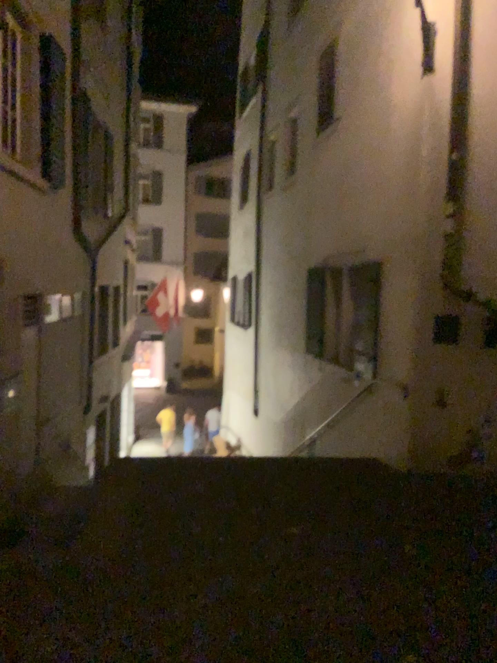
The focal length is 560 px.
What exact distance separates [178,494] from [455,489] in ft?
7.96

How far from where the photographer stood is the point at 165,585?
3189mm

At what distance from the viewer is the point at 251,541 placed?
3793 millimetres

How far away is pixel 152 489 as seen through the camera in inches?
190

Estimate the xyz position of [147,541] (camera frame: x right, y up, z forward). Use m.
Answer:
(-0.67, -1.46, 3.75)

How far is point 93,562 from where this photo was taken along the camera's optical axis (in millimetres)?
3434

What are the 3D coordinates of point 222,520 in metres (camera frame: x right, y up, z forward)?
(-0.18, -1.46, 4.13)

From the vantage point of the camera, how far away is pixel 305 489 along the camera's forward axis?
16.0 feet

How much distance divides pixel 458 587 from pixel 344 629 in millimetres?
888

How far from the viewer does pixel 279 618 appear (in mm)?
2906

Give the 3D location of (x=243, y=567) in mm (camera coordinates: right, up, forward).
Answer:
(-26, -1501, 3432)

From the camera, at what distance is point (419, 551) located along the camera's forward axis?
12.2ft

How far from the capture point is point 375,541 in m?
3.86

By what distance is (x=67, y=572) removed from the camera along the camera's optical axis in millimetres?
3293
